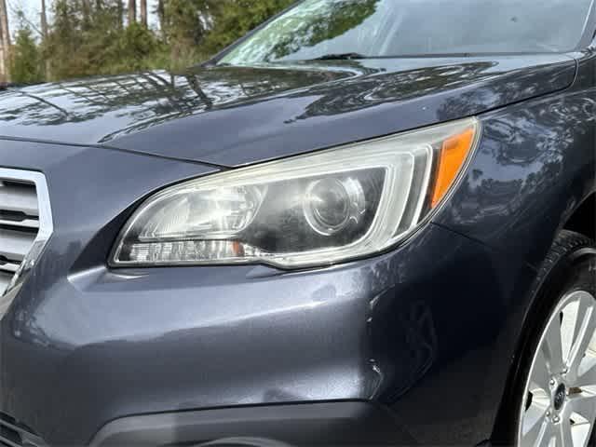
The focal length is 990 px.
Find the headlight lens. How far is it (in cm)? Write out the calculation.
Position in the image: (301, 206)
Opposite edges: (114, 250), (463, 164)
Apparent size = √((463 − 114)² + (250 − 164)²) = 359 px
Actual size ≈ 60.7 cm
Distance = focal length × actual size ÷ apparent size = 990 × 60.7 ÷ 359 = 167.4 cm
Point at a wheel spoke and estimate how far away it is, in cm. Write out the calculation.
Position in the image: (553, 347)
Opposite edges: (553, 318), (554, 372)
Apparent size = √((554 − 553)² + (372 − 318)²) = 54 px
Actual size ≈ 10.5 cm
Distance = focal length × actual size ÷ apparent size = 990 × 10.5 ÷ 54 = 192.5 cm
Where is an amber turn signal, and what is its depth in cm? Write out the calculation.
Position in the image: (452, 162)
Opposite edges: (431, 206), (467, 128)
Apparent size = √((467 − 431)² + (206 − 128)²) = 86 px
Actual size ≈ 14.9 cm
Distance = focal length × actual size ÷ apparent size = 990 × 14.9 ÷ 86 = 171.5 cm
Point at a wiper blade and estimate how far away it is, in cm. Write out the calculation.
Position in the image: (340, 57)
Opposite edges: (310, 60), (367, 56)
Apparent size = √((367 − 310)² + (60 − 56)²) = 57 px
Actual size ≈ 15.5 cm
Distance = focal length × actual size ÷ apparent size = 990 × 15.5 ÷ 57 = 269.2 cm
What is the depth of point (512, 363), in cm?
178.1
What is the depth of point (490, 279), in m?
1.688
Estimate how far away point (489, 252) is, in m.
1.692
